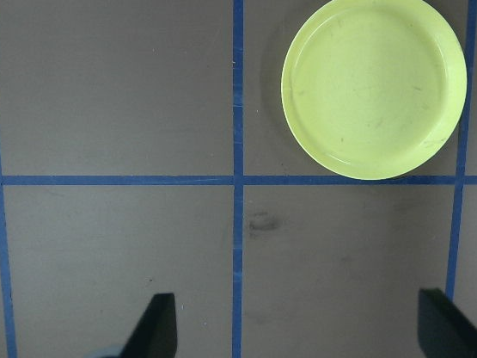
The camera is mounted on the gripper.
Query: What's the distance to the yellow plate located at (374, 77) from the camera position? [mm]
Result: About 404 mm.
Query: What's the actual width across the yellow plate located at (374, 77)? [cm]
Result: roughly 18.5 cm
